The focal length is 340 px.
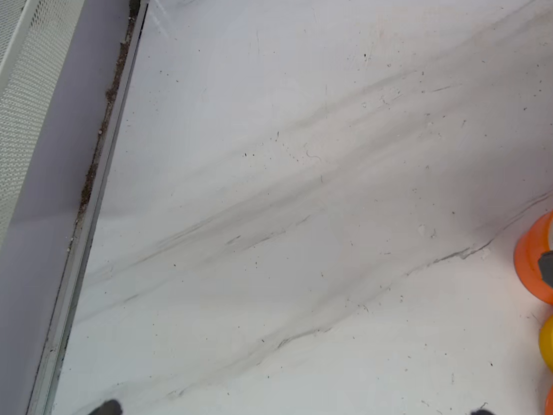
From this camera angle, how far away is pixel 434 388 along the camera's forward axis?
24.8cm

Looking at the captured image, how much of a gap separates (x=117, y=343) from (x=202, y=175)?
0.180 m

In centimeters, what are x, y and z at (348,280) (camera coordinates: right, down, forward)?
(6.6, 6.3, 29.8)

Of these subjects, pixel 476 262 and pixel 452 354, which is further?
pixel 476 262

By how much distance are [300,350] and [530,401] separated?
0.596ft

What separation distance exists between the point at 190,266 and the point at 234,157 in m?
0.120

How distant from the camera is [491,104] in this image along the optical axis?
12.85 inches

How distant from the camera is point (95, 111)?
19.68 inches

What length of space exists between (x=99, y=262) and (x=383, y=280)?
29.6cm

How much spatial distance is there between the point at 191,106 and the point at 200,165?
0.263ft

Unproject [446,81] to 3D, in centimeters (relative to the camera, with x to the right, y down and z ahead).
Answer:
(17.8, -12.2, 34.8)

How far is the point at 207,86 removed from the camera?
0.429 m

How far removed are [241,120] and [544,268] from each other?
0.317 m

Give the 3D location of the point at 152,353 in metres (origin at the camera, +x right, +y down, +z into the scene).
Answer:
(-0.117, 0.130, 0.320)

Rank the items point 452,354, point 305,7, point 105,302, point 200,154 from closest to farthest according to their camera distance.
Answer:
point 452,354, point 105,302, point 200,154, point 305,7

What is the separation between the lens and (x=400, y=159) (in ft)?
1.080

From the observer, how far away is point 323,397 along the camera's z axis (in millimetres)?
267

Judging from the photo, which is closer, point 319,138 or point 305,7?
point 319,138

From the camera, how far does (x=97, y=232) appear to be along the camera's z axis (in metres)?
0.388

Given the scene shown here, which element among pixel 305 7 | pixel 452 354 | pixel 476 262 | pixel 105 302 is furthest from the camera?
pixel 305 7

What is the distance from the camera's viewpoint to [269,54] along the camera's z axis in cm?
42.4

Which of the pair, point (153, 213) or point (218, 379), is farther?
point (153, 213)

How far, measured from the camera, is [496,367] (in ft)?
0.795
